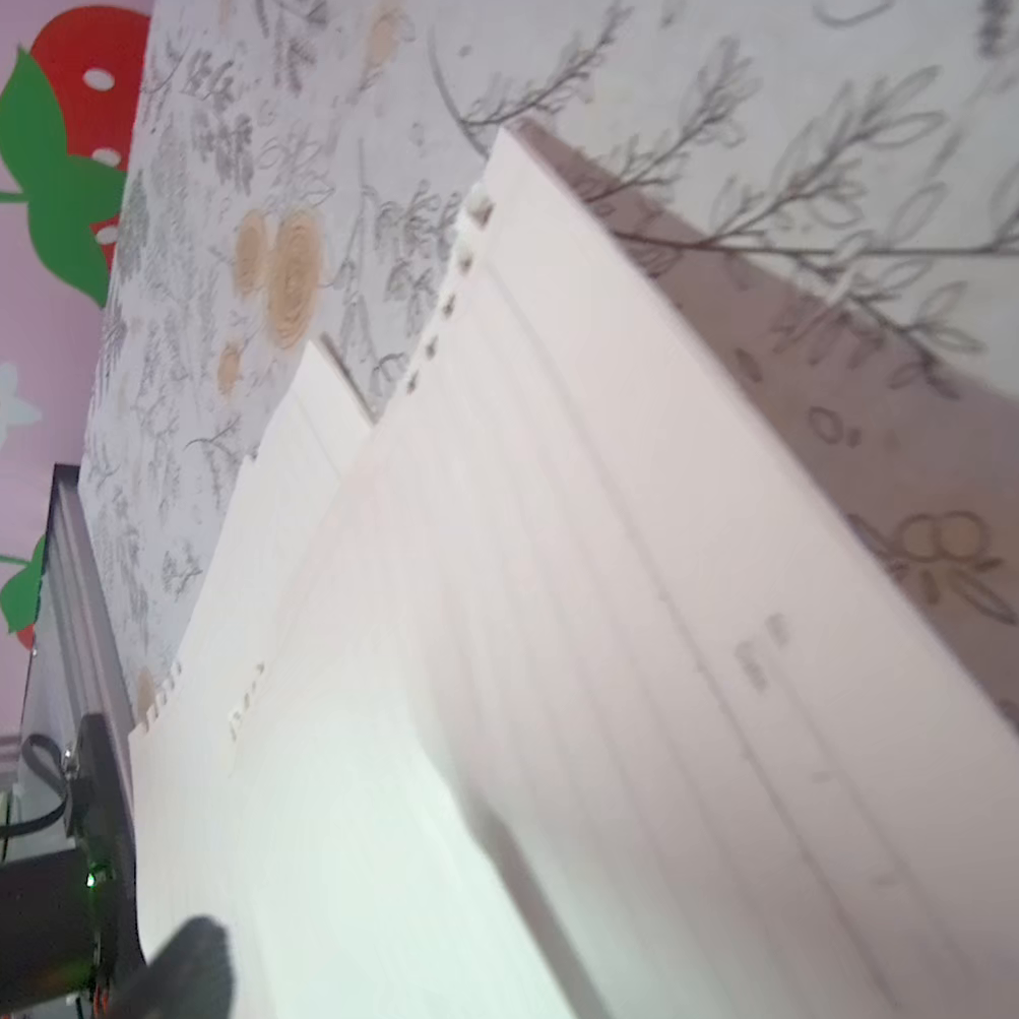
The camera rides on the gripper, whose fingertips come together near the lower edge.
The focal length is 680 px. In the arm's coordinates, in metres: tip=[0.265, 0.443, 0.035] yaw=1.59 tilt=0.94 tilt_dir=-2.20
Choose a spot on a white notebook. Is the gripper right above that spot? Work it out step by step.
White notebook: pixel (678, 894)
Going straight down, the gripper lands at: (586, 904)
Gap right in the image ≈ 0.017 m
Gap up in the image ≈ 0.006 m
Image right, in the arm's axes = (cos(yaw), sin(yaw)) = (cos(1.59), sin(1.59)) = (-0.019, 1.000)
Image up, in the arm's axes = (-sin(yaw), cos(yaw)) = (-1.000, -0.019)
Move = gap right × image right + gap up × image up = 0.017 × (-0.019, 1.000) + 0.006 × (-1.000, -0.019) = (-0.006, 0.017) m
New position = tip + move = (0.265, 0.443) + (-0.006, 0.017) = (0.259, 0.460) m
Distance to move = √((-0.006)² + 0.017²) = 0.018 m
Lined up (within 0.02 m)? 0.018 < 0.02, so yes
